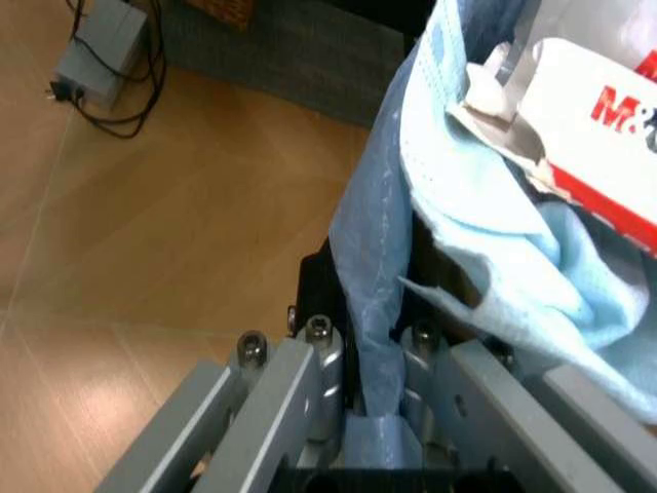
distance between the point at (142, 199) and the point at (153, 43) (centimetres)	39.9
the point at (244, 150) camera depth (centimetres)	100.3
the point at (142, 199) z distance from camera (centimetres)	87.1
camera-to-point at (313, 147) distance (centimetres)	108.1
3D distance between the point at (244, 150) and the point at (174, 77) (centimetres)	27.2
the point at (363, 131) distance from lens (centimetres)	116.1
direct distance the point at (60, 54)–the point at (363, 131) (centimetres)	90.7
